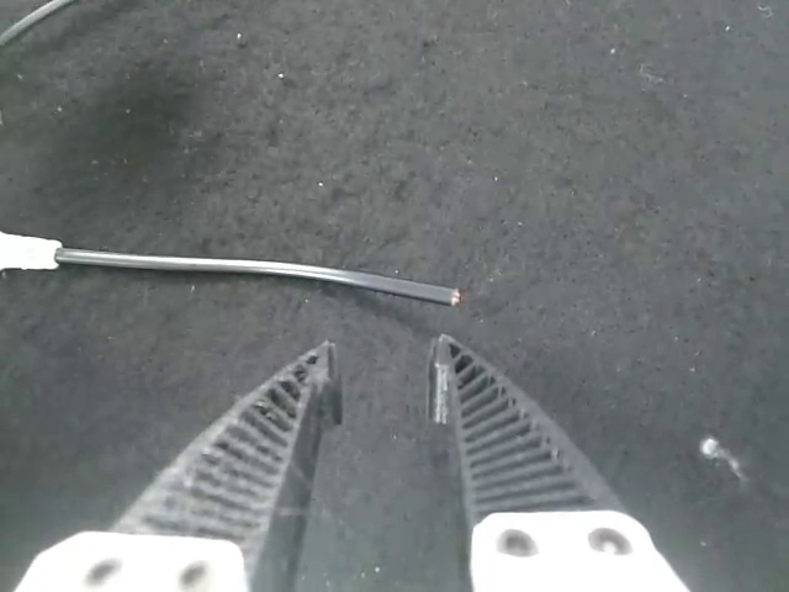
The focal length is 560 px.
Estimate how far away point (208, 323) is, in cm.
17.7
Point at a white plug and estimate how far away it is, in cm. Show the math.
Position in the image: (20, 252)
Opposite edges: (30, 237), (30, 269)
Span in the image = 269 - 237 = 32 px
Physical span: about 1.1 cm
Depth = focal length * physical span / span in the image = 560 * 1.1 / 32 = 19.2 cm
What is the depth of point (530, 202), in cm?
19.0
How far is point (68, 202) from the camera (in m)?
0.188
